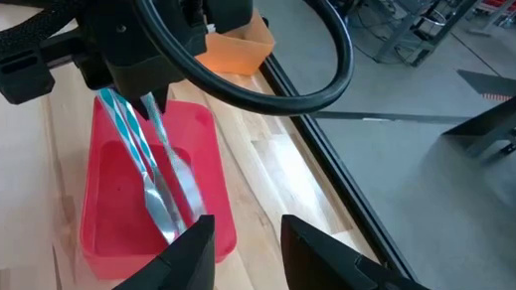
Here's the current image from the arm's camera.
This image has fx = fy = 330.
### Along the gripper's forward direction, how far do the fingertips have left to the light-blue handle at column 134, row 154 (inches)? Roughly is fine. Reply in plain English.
Depth-wise, along the approach, the light-blue handle at column 134, row 154 lies in front of the fingers by 8 in.

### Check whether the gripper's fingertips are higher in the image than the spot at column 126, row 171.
No.

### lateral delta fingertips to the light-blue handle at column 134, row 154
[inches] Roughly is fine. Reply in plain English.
The sideways correction needed to align the end effector with the light-blue handle at column 134, row 154 is 4 in to the left.

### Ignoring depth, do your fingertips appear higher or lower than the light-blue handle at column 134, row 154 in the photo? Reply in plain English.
In the photo, the fingertips appear lower than the light-blue handle at column 134, row 154.

